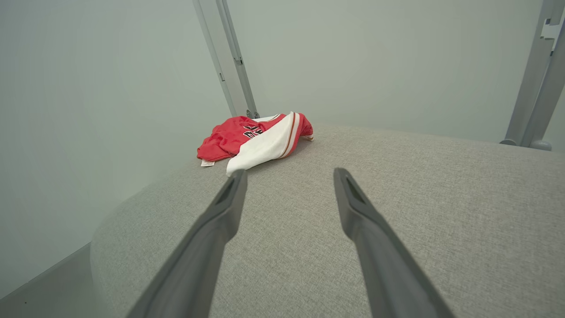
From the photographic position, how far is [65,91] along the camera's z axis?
59.7cm

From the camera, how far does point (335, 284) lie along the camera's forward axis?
0.182 m

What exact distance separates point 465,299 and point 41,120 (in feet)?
3.049

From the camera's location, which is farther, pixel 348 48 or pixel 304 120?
pixel 348 48

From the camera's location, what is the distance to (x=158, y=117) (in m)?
0.767

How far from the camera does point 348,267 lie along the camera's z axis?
0.190 m

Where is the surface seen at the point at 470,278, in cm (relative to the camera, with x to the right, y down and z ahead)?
(14.5, 9.2, 16.0)

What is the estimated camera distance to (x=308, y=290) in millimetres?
184

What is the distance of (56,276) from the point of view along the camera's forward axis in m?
0.641

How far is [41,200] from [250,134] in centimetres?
66.9

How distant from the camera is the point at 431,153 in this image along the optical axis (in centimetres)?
30.0

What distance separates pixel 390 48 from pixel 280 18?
0.373 m

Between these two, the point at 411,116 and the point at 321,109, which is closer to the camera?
the point at 411,116

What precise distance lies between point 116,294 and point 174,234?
0.088 m

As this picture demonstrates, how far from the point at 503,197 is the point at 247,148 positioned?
0.331 metres

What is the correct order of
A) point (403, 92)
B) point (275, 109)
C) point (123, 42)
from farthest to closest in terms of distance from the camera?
point (275, 109) > point (123, 42) > point (403, 92)

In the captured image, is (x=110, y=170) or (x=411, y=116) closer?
(x=411, y=116)

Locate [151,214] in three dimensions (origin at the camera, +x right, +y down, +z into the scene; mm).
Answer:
(-207, 90, 342)

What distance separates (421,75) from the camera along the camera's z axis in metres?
0.524

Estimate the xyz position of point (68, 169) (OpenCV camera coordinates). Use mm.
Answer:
(-640, 34, 628)

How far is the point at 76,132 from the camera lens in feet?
2.059

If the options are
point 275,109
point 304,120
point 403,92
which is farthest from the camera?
point 275,109

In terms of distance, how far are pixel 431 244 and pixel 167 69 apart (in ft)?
2.887
